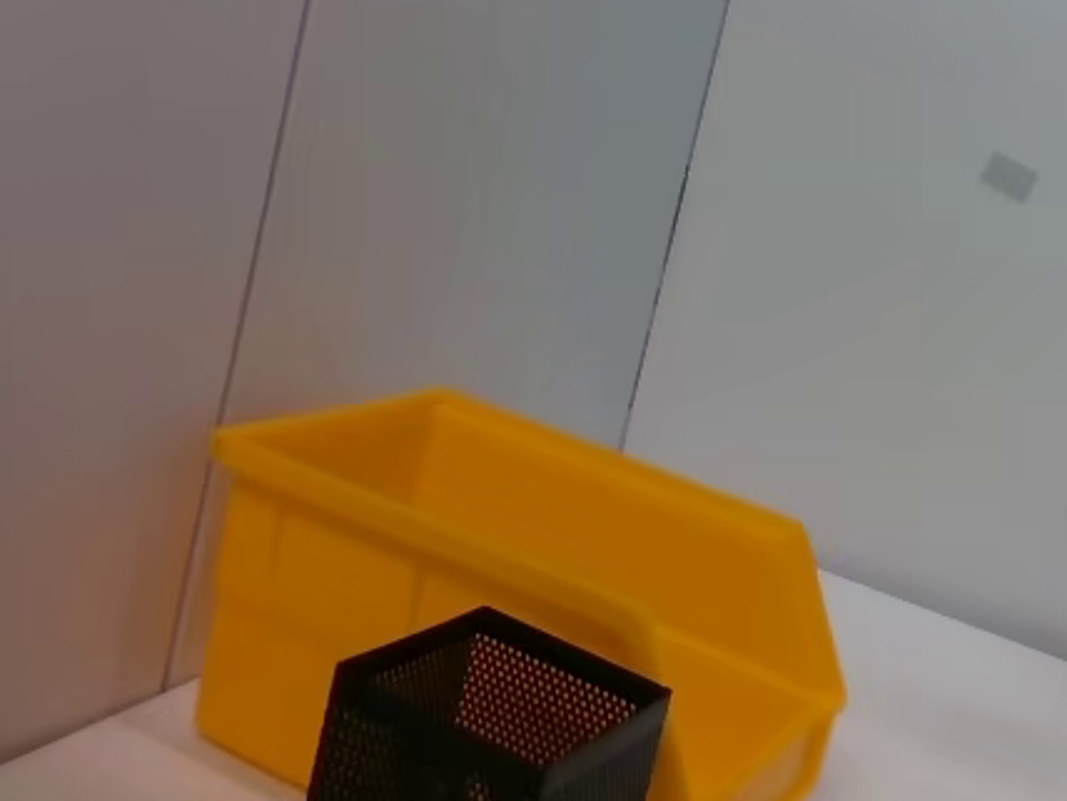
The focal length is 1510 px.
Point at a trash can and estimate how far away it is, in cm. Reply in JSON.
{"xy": [517, 607], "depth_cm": 50.4}
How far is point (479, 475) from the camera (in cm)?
65.2
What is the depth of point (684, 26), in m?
0.889
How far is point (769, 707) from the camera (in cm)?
59.9
